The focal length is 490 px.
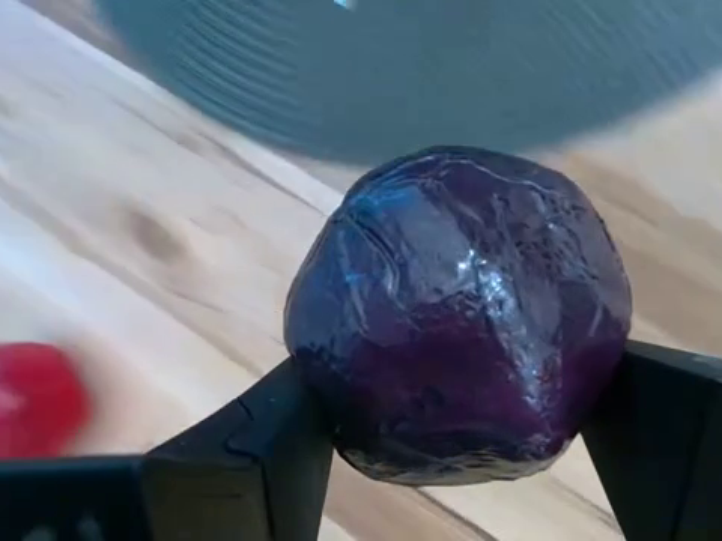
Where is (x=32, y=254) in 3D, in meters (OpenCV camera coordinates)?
(-0.177, -0.009, 0.276)

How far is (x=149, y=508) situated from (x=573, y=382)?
6.0 centimetres

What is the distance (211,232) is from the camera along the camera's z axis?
22.4 cm

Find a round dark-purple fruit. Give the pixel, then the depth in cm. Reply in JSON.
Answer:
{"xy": [458, 307], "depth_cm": 7.1}

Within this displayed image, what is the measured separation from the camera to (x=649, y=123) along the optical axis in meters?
0.147

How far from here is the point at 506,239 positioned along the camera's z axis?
0.241 ft

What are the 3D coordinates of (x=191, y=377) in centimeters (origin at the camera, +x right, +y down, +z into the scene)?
(-8.1, 5.2, 24.1)

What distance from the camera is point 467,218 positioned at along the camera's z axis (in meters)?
0.074

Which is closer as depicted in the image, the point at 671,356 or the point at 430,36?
the point at 671,356

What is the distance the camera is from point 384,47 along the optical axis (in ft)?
0.586

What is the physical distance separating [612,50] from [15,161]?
290 mm

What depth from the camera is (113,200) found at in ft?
0.806

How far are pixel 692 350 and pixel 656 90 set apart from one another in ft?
0.278

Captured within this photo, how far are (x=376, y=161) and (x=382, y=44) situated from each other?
0.139 feet

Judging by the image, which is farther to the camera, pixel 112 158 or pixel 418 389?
pixel 112 158

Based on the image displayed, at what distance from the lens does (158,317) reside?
24.4 cm

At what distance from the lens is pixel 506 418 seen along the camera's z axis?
7.1 cm
